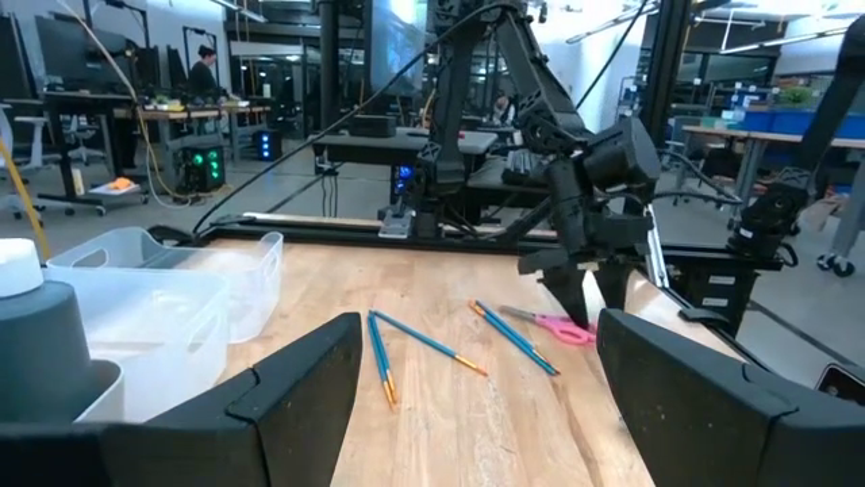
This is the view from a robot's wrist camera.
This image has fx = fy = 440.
Determine if the white cap at pixel 19,257 is positioned left of the end effector. (yes/no)
Answer:
Yes.
tcp to the white cap at pixel 19,257 along the approach axis, how far
Give it in cm.
Answer:
10.1
